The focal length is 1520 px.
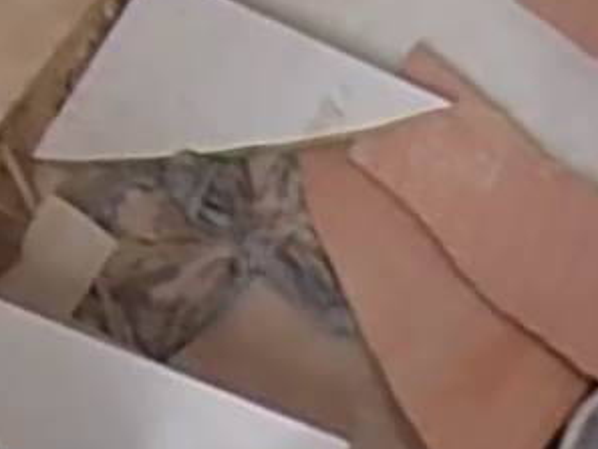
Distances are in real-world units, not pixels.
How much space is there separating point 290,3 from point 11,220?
17.0 cm

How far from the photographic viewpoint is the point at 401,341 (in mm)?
653

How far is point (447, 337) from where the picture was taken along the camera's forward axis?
653 mm

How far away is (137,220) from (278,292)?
0.083m

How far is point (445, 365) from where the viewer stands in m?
0.645

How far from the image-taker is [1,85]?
0.722 metres

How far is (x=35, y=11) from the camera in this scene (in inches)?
28.95

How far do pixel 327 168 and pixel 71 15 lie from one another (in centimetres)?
14.6

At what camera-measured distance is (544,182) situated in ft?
2.182

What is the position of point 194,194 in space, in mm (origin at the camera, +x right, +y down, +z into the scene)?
(-49, -14, 705)

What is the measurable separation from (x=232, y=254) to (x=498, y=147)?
13.1cm

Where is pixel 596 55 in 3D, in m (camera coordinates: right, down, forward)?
(0.132, -0.075, 0.669)

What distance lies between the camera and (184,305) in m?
0.697

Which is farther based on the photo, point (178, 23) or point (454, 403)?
point (178, 23)

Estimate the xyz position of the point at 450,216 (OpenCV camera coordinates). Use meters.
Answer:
(0.068, -0.004, 0.680)

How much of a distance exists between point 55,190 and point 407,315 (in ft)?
0.626

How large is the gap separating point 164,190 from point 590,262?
8.08 inches

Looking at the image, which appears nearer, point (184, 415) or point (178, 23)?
point (184, 415)

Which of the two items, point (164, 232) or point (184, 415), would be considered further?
point (164, 232)

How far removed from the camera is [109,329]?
712mm

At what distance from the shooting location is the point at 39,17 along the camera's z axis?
2.407 ft
